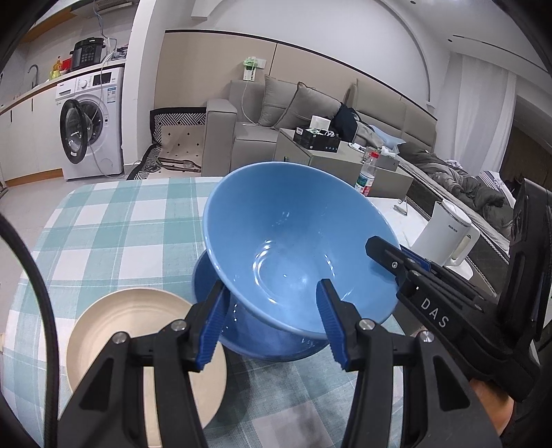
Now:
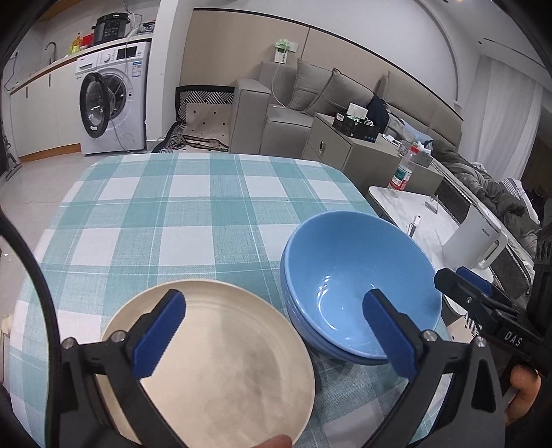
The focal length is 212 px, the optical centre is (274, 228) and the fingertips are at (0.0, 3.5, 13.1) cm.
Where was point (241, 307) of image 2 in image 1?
[175, 310]
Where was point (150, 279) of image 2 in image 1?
[111, 290]
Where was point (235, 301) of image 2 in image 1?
[170, 305]
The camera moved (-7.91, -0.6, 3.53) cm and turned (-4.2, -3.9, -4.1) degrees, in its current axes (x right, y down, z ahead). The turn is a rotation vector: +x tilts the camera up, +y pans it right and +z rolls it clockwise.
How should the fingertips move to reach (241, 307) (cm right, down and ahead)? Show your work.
Same point in image 1: (175, 310)
Lens distortion: too large to triangulate
Depth by eye ≈ 20.9 cm
Right of the camera ≈ -3.4 cm
Down from the camera ≈ 8.2 cm
Offset = (right, down, depth) - fingertips = (-3.4, 8.2, 20.9) - (0.0, 3.5, 13.1) = (-3.4, 4.7, 7.8) cm
Between the fingers? no
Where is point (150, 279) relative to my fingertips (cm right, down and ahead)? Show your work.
Same point in image 1: (111, 290)
Lens distortion: too large to triangulate
Depth by eye ≈ 22.7 cm
Right of the camera ≈ -15.5 cm
Down from the camera ≈ 6.3 cm
Offset = (right, down, depth) - fingertips = (-15.5, 6.3, 22.7) - (0.0, 3.5, 13.1) = (-15.5, 2.8, 9.6) cm
Between the fingers? no
